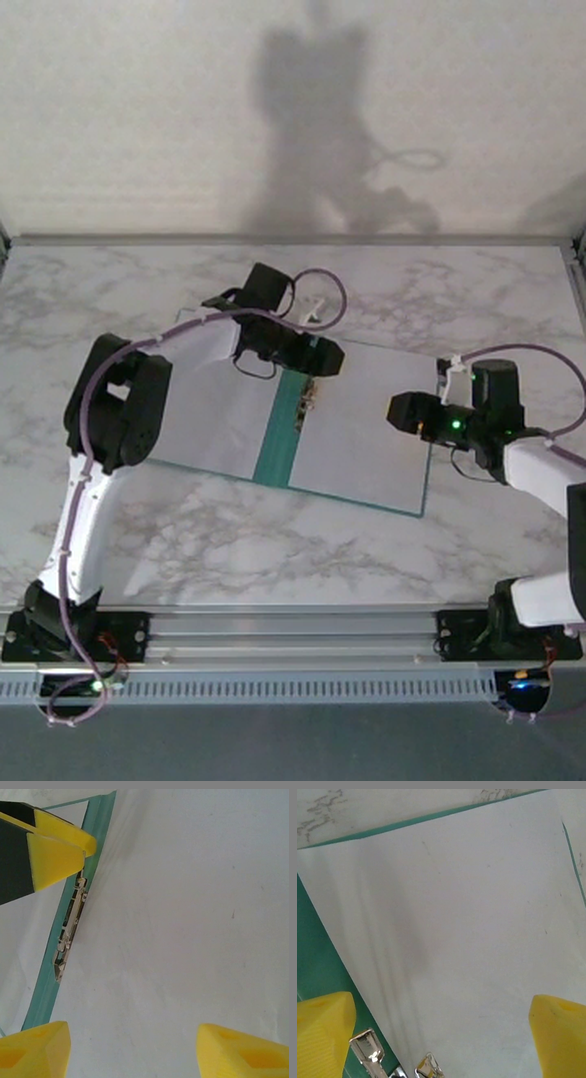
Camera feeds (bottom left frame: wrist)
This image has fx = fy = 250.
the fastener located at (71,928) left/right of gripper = left
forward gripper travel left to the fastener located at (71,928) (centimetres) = 15.5
